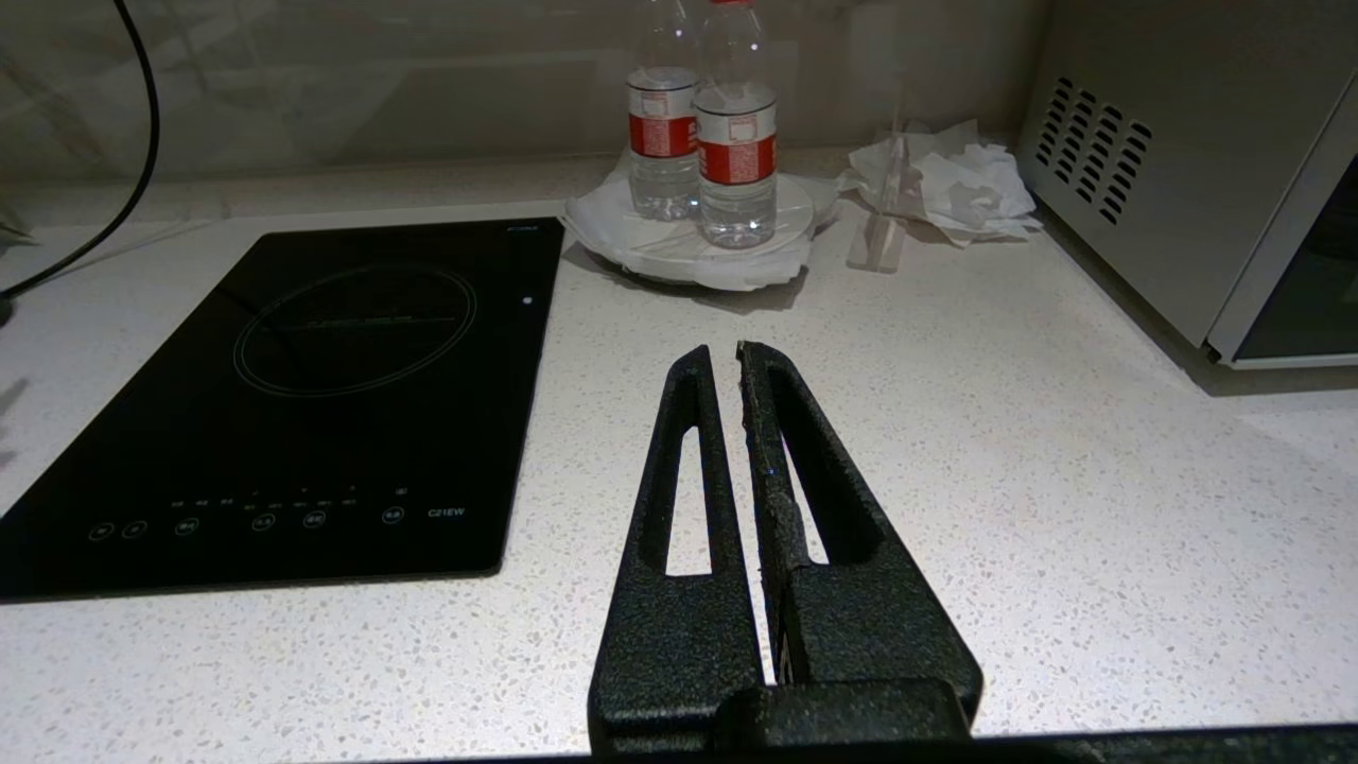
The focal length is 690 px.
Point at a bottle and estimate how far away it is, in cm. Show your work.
Pixel: (737, 104)
Opposite edges: (698, 124), (776, 124)
Span in the image = 776 − 698 = 78 px
True span ≈ 5.9 cm
Depth = focal length × true span ÷ span in the image = 690 × 5.9 ÷ 78 = 52.2 cm
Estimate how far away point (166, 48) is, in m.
0.648
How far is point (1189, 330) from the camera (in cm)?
48.9
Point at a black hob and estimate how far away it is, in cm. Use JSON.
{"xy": [299, 452], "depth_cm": 44.7}
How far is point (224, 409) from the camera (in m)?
0.484
